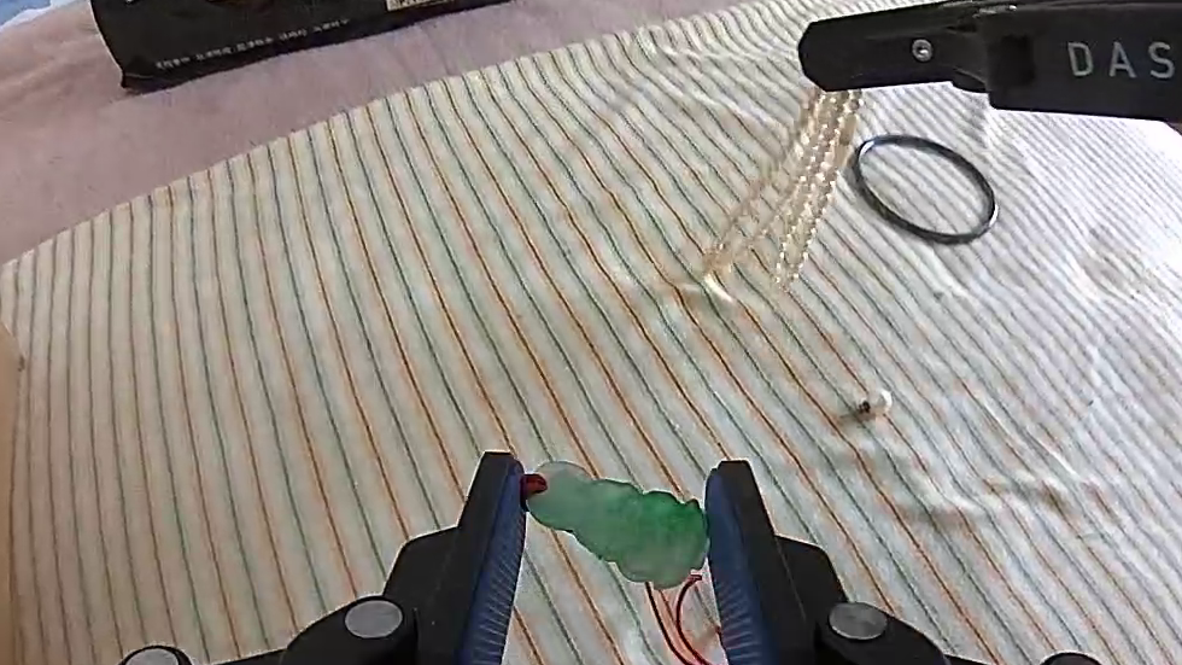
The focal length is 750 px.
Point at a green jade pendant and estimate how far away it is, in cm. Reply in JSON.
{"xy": [642, 534], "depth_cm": 11.8}
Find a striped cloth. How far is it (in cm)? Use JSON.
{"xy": [274, 365], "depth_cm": 22.9}
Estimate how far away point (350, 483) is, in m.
0.204
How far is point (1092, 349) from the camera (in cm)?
25.8
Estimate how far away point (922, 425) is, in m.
0.231
